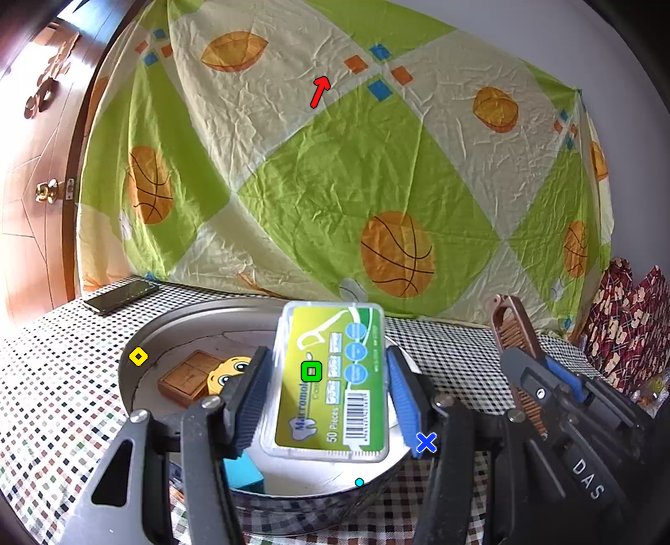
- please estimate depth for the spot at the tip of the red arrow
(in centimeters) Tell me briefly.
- About 35.6 centimetres.
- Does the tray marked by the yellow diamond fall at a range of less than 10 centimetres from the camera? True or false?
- False
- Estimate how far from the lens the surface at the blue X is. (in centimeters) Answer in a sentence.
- Its depth is about 6.4 centimetres.
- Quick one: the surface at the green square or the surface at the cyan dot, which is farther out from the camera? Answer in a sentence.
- That would be the surface at the cyan dot.
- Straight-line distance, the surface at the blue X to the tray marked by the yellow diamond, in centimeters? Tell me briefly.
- Somewhere around 24.4 centimetres.
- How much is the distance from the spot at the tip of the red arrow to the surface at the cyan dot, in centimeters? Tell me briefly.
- Best guess: 56.5 centimetres.
